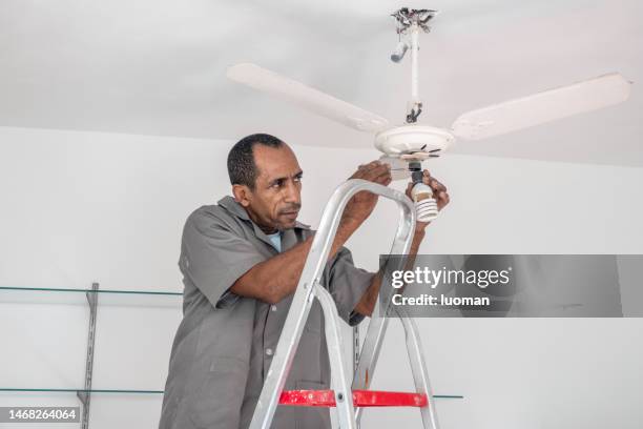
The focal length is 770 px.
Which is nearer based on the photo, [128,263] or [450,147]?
[450,147]

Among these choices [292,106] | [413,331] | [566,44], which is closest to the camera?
[413,331]

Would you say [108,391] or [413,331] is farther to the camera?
[108,391]

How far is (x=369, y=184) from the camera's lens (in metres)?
1.32

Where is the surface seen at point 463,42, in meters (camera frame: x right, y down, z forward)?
(0.38, -0.45, 2.04)

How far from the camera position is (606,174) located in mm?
3023

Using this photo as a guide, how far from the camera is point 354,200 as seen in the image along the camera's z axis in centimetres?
139

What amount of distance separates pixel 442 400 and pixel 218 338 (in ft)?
4.50

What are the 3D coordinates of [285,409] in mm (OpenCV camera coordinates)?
(-72, 389, 1546)

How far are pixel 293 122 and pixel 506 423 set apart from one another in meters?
1.27

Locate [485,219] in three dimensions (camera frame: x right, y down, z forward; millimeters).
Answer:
(617, 18, 2904)

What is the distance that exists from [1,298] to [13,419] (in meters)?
0.38

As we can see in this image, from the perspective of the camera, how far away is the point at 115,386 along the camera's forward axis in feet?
8.04

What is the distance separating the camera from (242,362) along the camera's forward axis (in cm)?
149

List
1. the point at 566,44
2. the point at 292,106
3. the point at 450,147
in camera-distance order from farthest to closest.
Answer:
the point at 292,106 > the point at 566,44 > the point at 450,147

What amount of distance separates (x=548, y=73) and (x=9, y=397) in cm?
190

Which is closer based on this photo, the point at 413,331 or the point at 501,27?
the point at 413,331

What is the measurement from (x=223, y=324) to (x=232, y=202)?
291 millimetres

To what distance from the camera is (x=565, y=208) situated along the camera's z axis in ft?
9.75

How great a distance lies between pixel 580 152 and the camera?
2875 mm

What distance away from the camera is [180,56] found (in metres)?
2.14

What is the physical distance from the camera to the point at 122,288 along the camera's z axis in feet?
8.34

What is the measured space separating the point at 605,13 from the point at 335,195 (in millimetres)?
1034
